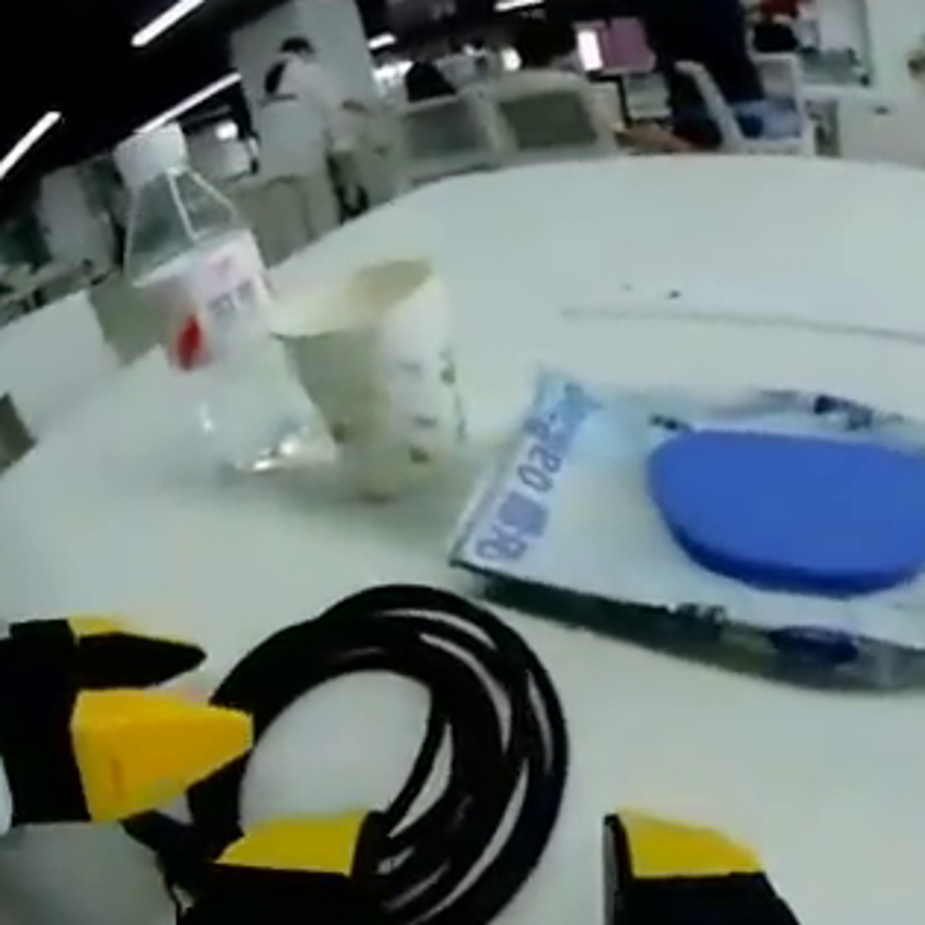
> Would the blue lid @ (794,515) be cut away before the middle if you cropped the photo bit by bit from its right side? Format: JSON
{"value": "yes"}
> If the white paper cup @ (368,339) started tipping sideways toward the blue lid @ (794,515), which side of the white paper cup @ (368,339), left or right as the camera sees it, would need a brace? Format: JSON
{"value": "right"}
